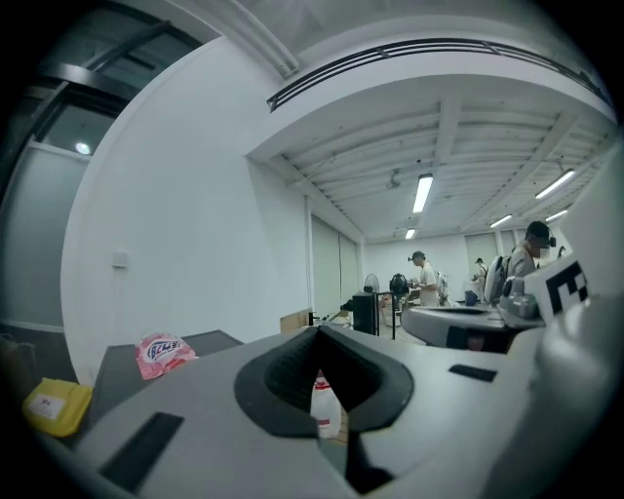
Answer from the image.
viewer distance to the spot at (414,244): 418 cm.
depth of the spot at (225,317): 97 cm.
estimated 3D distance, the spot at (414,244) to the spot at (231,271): 500 cm.
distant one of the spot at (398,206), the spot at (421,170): The spot at (398,206).
